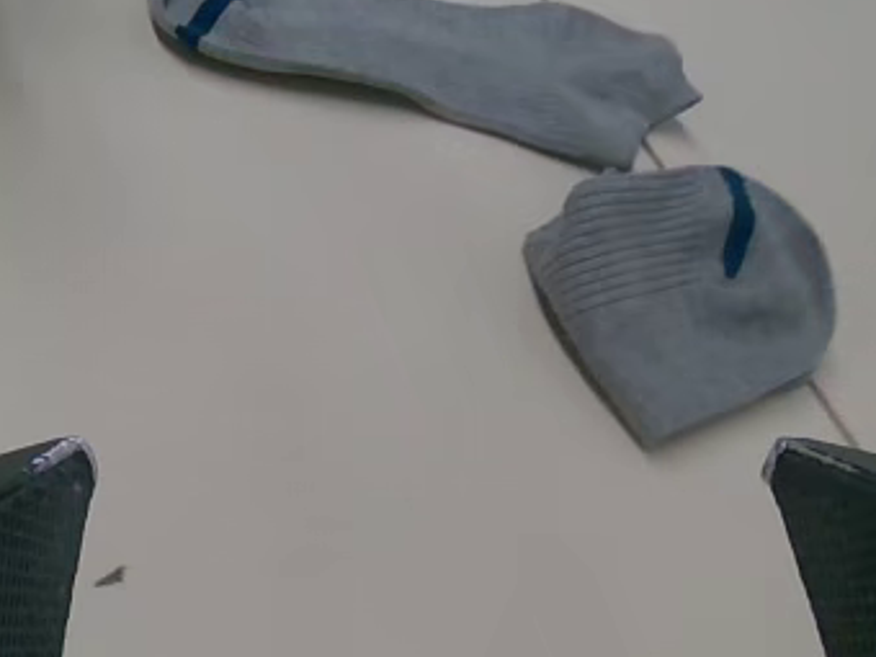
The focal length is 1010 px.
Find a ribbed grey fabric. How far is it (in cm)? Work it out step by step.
Location: (681, 282)
Edges: (633, 175), (747, 403)
Size in pixels = √((747 - 633)² + (403 - 175)²) = 255 px
Actual size ≈ 7.6 cm
Distance = focal length × actual size / size in pixels = 1010 × 7.6 / 255 = 30.1 cm
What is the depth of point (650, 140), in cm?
38.0
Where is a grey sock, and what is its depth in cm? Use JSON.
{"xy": [550, 76], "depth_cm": 37.2}
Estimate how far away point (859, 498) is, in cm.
8.6
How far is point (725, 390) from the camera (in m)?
0.298
